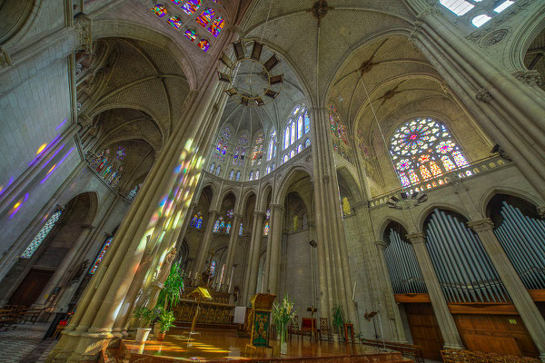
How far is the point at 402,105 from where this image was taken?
1862cm

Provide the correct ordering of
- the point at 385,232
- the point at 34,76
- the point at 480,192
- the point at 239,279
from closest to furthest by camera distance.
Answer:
the point at 34,76 → the point at 480,192 → the point at 385,232 → the point at 239,279

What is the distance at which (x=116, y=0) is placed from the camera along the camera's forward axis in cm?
707

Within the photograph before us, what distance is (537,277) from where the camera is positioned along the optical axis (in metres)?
7.59

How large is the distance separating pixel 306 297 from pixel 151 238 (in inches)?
478

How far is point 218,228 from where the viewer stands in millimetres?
20750

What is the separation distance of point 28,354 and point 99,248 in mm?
15252

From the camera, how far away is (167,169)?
6777mm

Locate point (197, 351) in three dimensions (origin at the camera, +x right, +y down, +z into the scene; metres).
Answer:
(-1.26, 2.85, 3.53)

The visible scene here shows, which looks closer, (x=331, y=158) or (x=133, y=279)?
(x=133, y=279)

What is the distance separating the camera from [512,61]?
6.81 m

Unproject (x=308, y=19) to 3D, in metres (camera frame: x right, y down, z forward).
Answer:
(2.46, -11.10, 14.41)

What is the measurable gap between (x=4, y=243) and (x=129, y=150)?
1148 centimetres

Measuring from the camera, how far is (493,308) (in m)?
8.12

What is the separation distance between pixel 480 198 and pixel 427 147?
7.81m

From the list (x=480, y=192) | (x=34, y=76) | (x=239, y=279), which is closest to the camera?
(x=34, y=76)

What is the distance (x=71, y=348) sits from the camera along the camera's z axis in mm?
4090

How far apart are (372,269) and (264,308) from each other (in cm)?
979

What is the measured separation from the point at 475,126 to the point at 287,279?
17009 millimetres

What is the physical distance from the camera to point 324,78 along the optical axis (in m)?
15.6

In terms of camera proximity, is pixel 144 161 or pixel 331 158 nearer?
pixel 331 158

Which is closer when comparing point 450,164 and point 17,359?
point 17,359

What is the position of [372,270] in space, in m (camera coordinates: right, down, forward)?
(5.61, 5.01, 11.78)
